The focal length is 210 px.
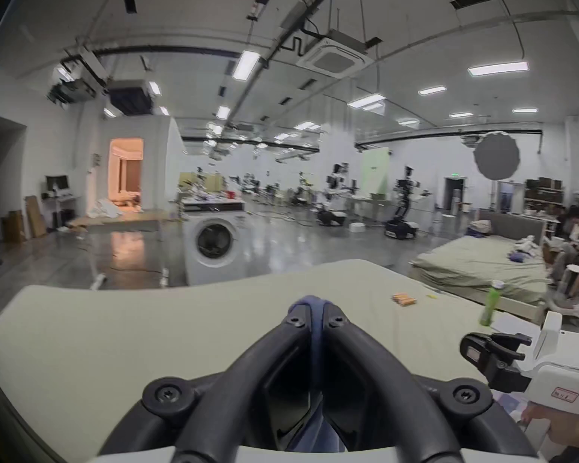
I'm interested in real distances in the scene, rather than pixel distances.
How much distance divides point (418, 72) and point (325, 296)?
7611 mm

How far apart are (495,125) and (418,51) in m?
5.848

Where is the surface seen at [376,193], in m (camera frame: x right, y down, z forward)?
(2.248, -0.976, 5.159)

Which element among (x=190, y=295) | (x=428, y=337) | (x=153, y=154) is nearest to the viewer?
(x=428, y=337)

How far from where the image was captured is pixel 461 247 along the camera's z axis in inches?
68.42

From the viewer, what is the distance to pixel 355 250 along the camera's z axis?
10.833 ft

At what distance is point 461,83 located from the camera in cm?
424.0

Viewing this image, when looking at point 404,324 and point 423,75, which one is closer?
point 404,324

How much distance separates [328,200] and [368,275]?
4.347m

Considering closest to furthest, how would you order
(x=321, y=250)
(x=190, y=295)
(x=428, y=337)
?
(x=428, y=337)
(x=190, y=295)
(x=321, y=250)

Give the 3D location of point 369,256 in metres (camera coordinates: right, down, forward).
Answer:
(1.168, 0.391, 2.978)

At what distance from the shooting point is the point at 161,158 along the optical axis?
538.3 centimetres

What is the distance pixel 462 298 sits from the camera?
0.708m

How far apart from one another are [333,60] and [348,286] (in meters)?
3.644

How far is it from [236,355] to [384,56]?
5.544 m

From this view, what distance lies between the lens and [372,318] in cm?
68.0

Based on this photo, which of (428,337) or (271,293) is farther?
(271,293)

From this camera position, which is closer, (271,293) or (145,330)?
(145,330)

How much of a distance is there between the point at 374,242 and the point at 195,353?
145.92 inches

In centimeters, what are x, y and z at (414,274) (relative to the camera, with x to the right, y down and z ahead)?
(105.9, 39.3, 159.7)

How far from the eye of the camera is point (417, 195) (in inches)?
157.71

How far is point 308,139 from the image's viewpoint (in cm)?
805.9

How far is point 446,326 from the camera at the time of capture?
56.4 cm
